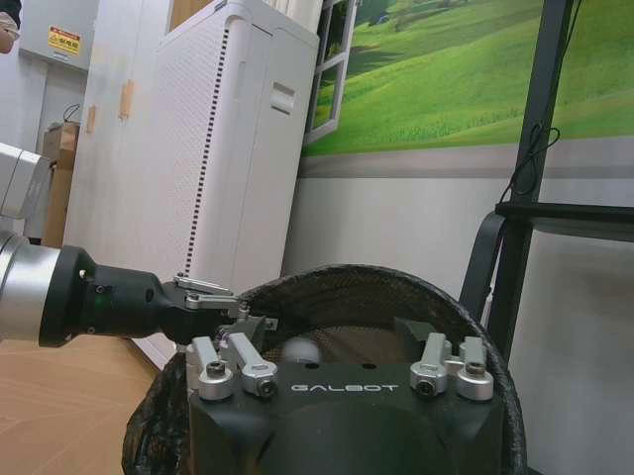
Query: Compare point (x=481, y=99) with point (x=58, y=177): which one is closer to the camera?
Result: point (x=481, y=99)
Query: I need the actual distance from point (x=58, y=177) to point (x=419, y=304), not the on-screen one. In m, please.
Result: approximately 3.03 m
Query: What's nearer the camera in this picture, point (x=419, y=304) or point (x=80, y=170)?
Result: point (x=419, y=304)
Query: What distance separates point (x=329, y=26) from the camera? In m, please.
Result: approximately 1.49 m
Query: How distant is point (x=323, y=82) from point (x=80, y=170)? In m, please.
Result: approximately 1.76 m
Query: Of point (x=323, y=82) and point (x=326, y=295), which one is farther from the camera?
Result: point (x=323, y=82)
